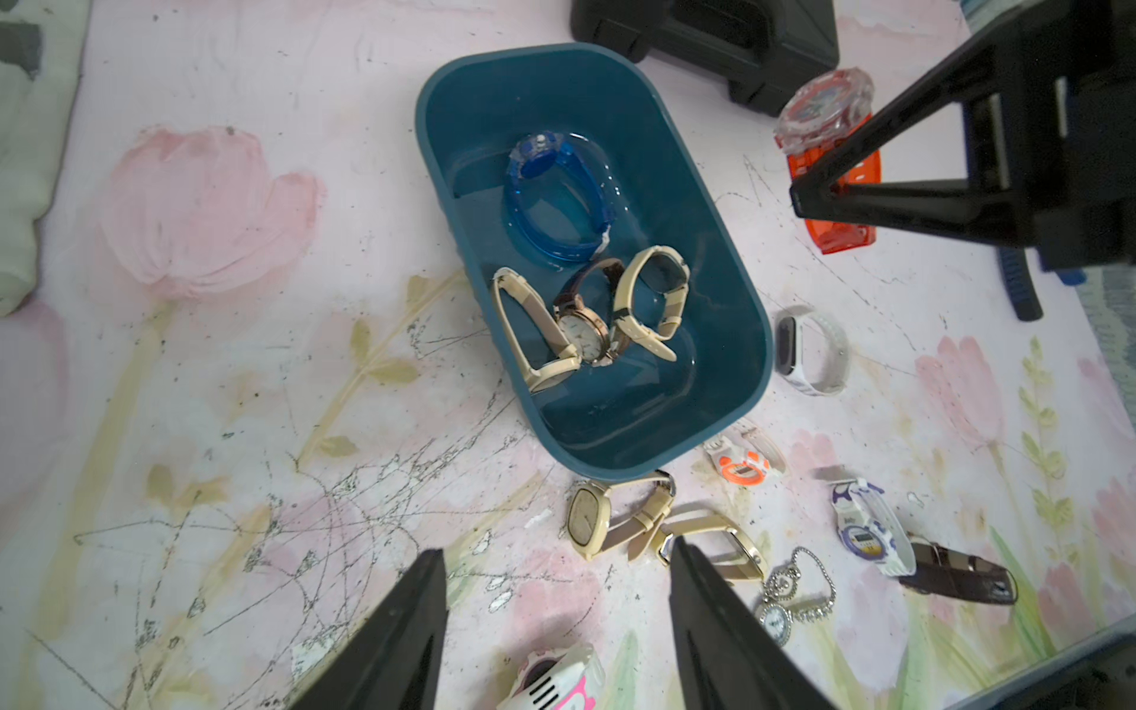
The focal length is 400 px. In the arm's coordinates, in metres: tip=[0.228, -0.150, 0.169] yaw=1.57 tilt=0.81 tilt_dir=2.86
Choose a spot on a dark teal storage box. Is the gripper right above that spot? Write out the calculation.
Dark teal storage box: at (633, 412)
Going straight down, the gripper lands at: (488, 514)
Gap right in the picture ≈ 0.096 m
Gap up in the picture ≈ 0.060 m
Picture right, in the arm's axes = (cos(yaw), sin(yaw)) = (cos(1.57), sin(1.57)) = (0.001, 1.000)
Picture up, in the arm's axes = (-sin(yaw), cos(yaw)) = (-1.000, 0.001)
Move = gap right × picture right + gap up × picture up = 0.096 × (0.001, 1.000) + 0.060 × (-1.000, 0.001) = (-0.060, 0.096) m
Target = tip + move = (0.228, -0.150) + (-0.060, 0.096) = (0.168, -0.054) m
Distance to move = √((-0.060)² + 0.096²) = 0.113 m
Lined up (within 0.02 m)? 0.113 ≥ 0.02, so no
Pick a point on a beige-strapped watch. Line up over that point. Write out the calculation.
Beige-strapped watch: at (589, 511)
Going straight down, the gripper lands at: (488, 514)
Gap right in the picture ≈ 0.057 m
Gap up in the picture ≈ 0.002 m
Picture right, in the arm's axes = (cos(yaw), sin(yaw)) = (cos(1.57), sin(1.57)) = (0.001, 1.000)
Picture up, in the arm's axes = (-sin(yaw), cos(yaw)) = (-1.000, 0.001)
Move = gap right × picture right + gap up × picture up = 0.057 × (0.001, 1.000) + 0.002 × (-1.000, 0.001) = (-0.002, 0.057) m
Target = tip + move = (0.228, -0.150) + (-0.002, 0.057) = (0.226, -0.093) m
Distance to move = √((-0.002)² + 0.057²) = 0.057 m
Already lined up (within 0.02 m)? 0.057 ≥ 0.02, so no
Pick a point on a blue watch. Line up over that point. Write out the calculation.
Blue watch: at (542, 151)
Going straight down, the gripper lands at: (488, 514)
Gap right in the picture ≈ 0.021 m
Gap up in the picture ≈ 0.218 m
Picture right, in the arm's axes = (cos(yaw), sin(yaw)) = (cos(1.57), sin(1.57)) = (0.001, 1.000)
Picture up, in the arm's axes = (-sin(yaw), cos(yaw)) = (-1.000, 0.001)
Move = gap right × picture right + gap up × picture up = 0.021 × (0.001, 1.000) + 0.218 × (-1.000, 0.001) = (-0.218, 0.021) m
Target = tip + move = (0.228, -0.150) + (-0.218, 0.021) = (0.010, -0.129) m
Distance to move = √((-0.218)² + 0.021²) = 0.219 m
Already lined up (within 0.02 m)? 0.219 ≥ 0.02, so no
